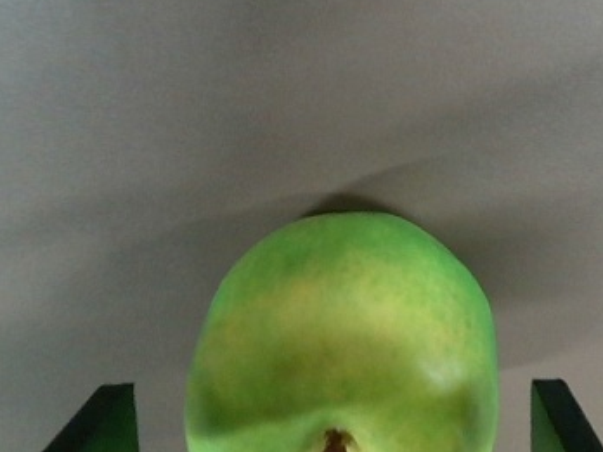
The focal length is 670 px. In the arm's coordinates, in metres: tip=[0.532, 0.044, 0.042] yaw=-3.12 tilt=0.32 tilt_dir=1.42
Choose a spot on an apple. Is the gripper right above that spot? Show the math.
Apple: pixel (342, 397)
Where the gripper would land: (334, 393)
Offset right in the image ≈ 0.003 m
Offset up in the image ≈ 0.015 m
Image right, in the arm's axes = (cos(yaw), sin(yaw)) = (cos(-3.12), sin(-3.12)) = (-1.000, -0.022)
Image up, in the arm's axes = (-sin(yaw), cos(yaw)) = (0.022, -1.000)
Move = offset right × image right + offset up × image up = 0.003 × (-1.000, -0.022) + 0.015 × (0.022, -1.000) = (-0.003, -0.015) m
Goal = tip + move = (0.532, 0.044) + (-0.003, -0.015) = (0.529, 0.029) m
Length of the move = √((-0.003)² + (-0.015)²) = 0.015 m
Lined up (within 0.02 m)? 0.015 < 0.02, so yes
